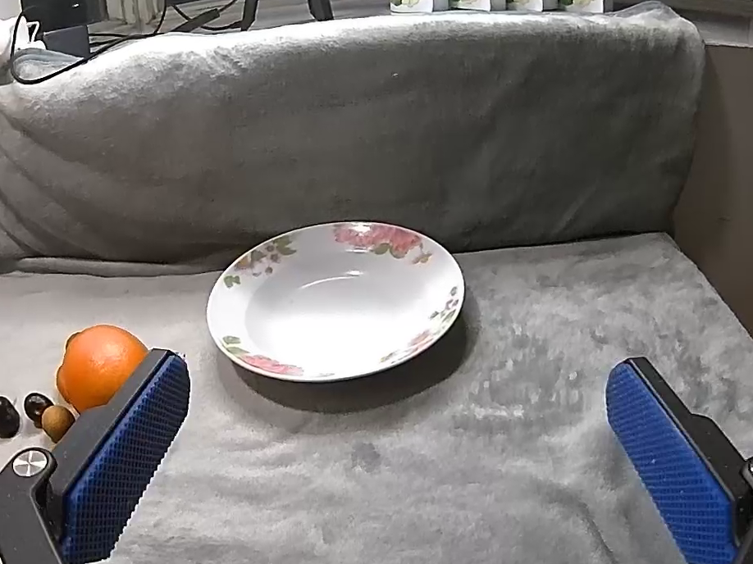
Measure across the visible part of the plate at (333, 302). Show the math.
Actual size: about 17.8 cm
Edges: (208, 326), (461, 276)
Size in the image = sqrt((461 - 208)^2 + (326 - 276)^2) = 258 px
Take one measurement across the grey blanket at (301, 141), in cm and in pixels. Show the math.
Actual size: about 16.0 cm
Edges: (297, 25), (305, 224)
Size in the image = sqrt((305 - 297)^2 + (224 - 25)^2) = 199 px
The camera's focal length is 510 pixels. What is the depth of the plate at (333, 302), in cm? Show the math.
Distance from the camera = focal length * actual size / size in the image = 510 * 17.8 / 258 = 35.2 cm
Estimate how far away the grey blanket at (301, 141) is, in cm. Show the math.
Distance from the camera = focal length * actual size / size in the image = 510 * 16.0 / 199 = 41.0 cm
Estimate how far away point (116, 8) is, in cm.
96.2
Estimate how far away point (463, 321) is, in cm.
34.9
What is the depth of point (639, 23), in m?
0.360
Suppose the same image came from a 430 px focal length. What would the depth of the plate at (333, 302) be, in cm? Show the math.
Distance from the camera = focal length * actual size / size in the image = 430 * 17.8 / 258 = 29.7 cm
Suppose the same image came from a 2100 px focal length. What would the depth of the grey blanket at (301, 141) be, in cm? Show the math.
Distance from the camera = focal length * actual size / size in the image = 2100 * 16.0 / 199 = 168.8 cm
